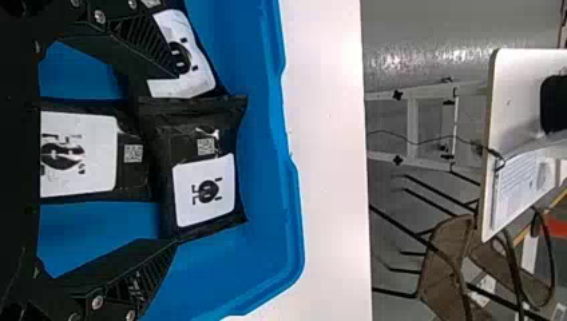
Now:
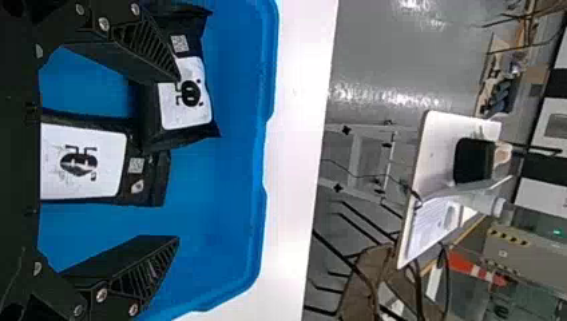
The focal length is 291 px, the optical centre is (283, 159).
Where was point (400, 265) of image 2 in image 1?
[485, 237]
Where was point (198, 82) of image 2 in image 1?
[184, 41]
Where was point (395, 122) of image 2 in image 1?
[455, 78]
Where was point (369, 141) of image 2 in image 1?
[427, 103]
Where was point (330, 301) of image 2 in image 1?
[407, 283]
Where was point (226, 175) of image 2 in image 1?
[247, 154]
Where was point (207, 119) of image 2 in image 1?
[211, 85]
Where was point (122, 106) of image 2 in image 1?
[109, 86]
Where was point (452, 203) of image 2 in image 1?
[544, 159]
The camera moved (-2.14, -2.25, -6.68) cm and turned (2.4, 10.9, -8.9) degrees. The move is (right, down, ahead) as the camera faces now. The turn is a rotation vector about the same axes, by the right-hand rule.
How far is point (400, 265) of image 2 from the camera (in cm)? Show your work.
Match in image 1: (485, 237)
Lens distortion: small
Without the rotation = (485, 237) rotated by (-2.4, -10.9, 8.9) degrees = (400, 266)
Disparity in y = 266 - 265 = 1 px, too small to triangulate
Depth ≈ 108.4 cm
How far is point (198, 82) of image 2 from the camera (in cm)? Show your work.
Match in image 1: (184, 41)
Lens distortion: small
Without the rotation = (184, 41) rotated by (-2.4, -10.9, 8.9) degrees = (140, 27)
Disparity in x = 140 - 198 = -58 px
Pixels from centre = 140 - 283 = -143 px
Depth = (focal length · move right - pixels from centre · move ahead) / disparity = (291 · (-2.14) - (-143) · (-6.68)) / (-58) = (-622.74 - 955.24) / (-58) = -1577.98 / (-58) = 27.2 cm
